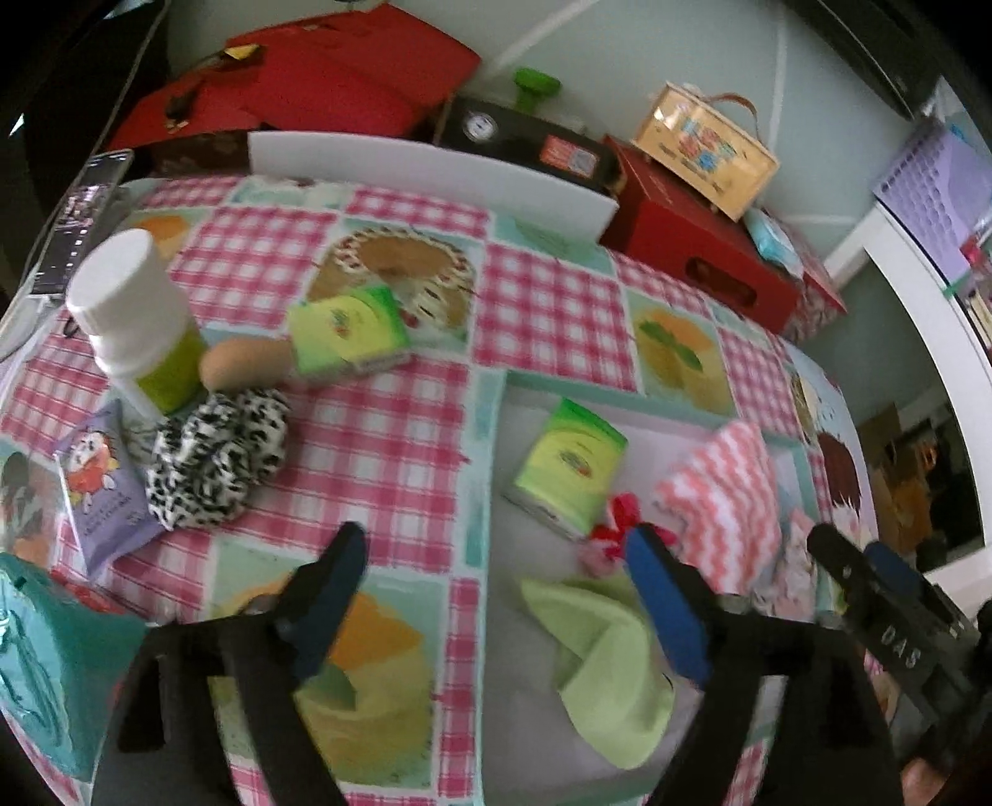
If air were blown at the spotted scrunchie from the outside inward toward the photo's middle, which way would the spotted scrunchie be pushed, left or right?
right
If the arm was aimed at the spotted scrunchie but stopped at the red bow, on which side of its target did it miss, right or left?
right
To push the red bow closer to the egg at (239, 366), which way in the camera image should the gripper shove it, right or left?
left
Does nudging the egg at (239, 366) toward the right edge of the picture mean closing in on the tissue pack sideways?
yes
